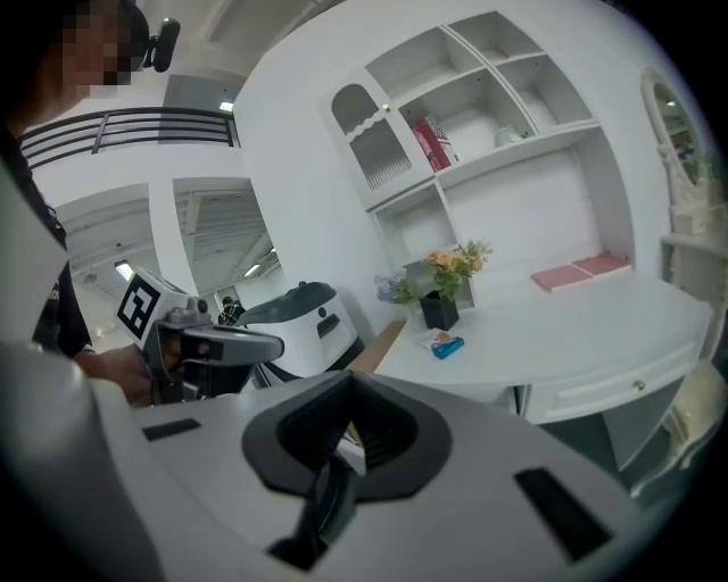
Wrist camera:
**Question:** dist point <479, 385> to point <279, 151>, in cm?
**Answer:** 182.1 centimeters

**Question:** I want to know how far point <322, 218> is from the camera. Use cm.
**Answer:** 110.8 centimeters

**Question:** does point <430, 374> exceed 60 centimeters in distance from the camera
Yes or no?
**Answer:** no

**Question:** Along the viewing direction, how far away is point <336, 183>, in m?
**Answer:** 0.960 meters

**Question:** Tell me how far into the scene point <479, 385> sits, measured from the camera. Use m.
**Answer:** 0.291 meters

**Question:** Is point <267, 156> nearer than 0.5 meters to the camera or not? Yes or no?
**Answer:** no

